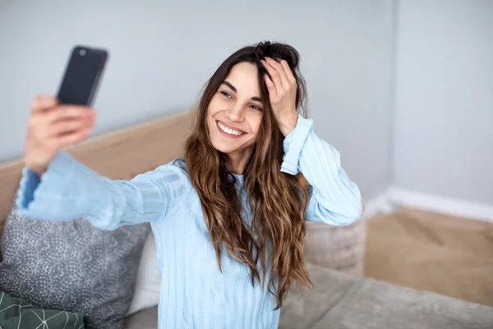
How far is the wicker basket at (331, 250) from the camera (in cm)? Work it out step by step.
Opposite edges: (304, 246), (364, 246)
Actual size ~ 23.9 cm
Size in the image = 364 - 304 = 60 px
Focal length ~ 640 px
Depth = focal length * actual size / size in the image = 640 * 23.9 / 60 = 254.9 cm
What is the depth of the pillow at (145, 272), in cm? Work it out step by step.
Opposite edges: (151, 231), (131, 314)
Actual size ~ 25.6 cm
Size in the image = sqrt((151 - 131)**2 + (314 - 231)**2) = 85 px
Depth = focal length * actual size / size in the image = 640 * 25.6 / 85 = 192.8 cm
